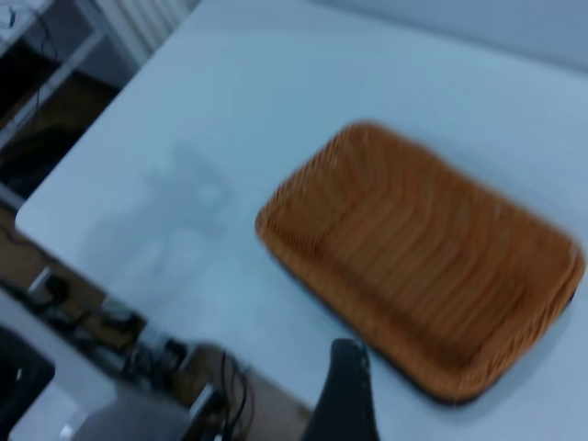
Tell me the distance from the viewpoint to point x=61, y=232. 88.5 cm
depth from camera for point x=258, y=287 74.0 cm
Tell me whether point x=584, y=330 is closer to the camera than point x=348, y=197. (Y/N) Y
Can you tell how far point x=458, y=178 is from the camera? 57.8 cm
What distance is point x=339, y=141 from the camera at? 65.1 cm
